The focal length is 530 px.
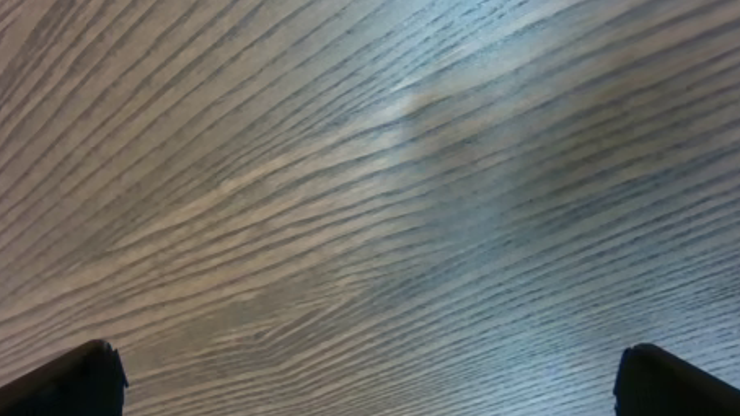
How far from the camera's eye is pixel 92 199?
0.895 ft

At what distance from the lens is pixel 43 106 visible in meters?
0.263

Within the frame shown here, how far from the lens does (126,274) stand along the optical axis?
0.283 metres

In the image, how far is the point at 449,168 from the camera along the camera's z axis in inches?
8.37

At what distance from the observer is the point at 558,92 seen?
19.1cm

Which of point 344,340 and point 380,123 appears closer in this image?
point 380,123

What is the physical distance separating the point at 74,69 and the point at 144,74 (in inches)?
1.60

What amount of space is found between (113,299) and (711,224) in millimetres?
286

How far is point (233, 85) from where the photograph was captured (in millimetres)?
228

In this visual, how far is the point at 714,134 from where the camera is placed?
0.593ft

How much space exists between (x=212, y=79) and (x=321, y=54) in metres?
0.053

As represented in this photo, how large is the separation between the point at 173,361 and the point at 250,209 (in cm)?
10.8

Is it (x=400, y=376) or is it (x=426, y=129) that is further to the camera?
(x=400, y=376)

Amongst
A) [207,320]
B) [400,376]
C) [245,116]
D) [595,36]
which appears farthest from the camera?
[207,320]

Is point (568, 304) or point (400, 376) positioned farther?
point (400, 376)

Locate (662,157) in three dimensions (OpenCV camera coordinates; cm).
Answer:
(10.5, -1.8, 18.8)

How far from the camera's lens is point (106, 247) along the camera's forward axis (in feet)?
0.921

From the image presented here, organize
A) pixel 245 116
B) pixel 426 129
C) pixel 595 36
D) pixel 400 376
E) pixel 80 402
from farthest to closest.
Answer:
1. pixel 400 376
2. pixel 245 116
3. pixel 426 129
4. pixel 595 36
5. pixel 80 402

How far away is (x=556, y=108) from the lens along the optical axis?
0.193 meters

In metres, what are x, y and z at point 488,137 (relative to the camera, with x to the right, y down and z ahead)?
(0.046, -0.027, 0.204)

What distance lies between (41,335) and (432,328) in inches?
9.45

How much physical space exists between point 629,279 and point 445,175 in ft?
0.268

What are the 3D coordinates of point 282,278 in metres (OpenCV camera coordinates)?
(-0.041, 0.033, 0.254)
